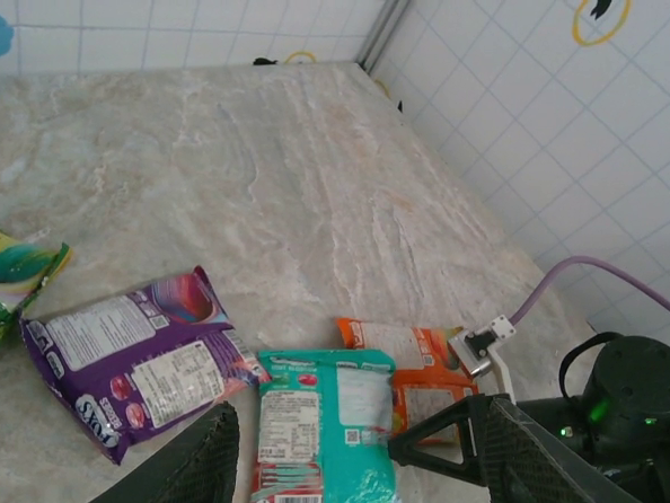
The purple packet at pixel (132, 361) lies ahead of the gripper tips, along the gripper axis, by 19 centimetres.
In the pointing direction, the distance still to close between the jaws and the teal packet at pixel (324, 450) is 19 centimetres.
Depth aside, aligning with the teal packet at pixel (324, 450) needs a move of 3 centimetres to the left and 23 centimetres down.
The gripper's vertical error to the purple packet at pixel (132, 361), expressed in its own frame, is 13 centimetres down.
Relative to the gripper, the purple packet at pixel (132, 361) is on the left.
